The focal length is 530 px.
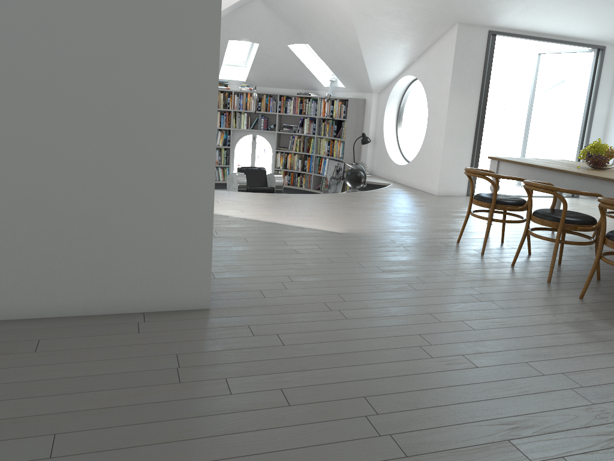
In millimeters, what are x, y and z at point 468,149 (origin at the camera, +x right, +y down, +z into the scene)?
(2406, -972, 7913)

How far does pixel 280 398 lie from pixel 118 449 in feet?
2.15

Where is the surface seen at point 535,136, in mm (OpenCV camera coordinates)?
(11876, -4044, 27594)

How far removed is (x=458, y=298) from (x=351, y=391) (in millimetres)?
1503

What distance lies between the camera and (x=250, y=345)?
2.63m

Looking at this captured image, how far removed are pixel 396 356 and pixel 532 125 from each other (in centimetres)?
2796

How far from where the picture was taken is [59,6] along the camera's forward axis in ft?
8.17

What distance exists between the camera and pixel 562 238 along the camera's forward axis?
447 cm

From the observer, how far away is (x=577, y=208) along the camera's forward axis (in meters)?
7.66

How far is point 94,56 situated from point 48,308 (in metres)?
1.31

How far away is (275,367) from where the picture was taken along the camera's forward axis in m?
2.43

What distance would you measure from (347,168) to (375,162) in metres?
0.57

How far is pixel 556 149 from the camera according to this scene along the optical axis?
2713cm

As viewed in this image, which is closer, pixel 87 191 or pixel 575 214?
pixel 87 191

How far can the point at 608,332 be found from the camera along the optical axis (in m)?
3.13

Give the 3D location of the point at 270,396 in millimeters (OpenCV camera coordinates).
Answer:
(-149, 748, 2187)

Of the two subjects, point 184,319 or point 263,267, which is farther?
point 263,267

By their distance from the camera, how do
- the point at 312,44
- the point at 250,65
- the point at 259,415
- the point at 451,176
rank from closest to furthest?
the point at 259,415 → the point at 451,176 → the point at 312,44 → the point at 250,65

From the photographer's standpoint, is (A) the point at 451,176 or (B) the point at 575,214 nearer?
(B) the point at 575,214

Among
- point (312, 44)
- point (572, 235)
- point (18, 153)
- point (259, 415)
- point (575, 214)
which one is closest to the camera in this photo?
point (259, 415)

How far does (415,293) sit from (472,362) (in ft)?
3.13

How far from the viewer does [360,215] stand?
19.8ft

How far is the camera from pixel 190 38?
2703 millimetres
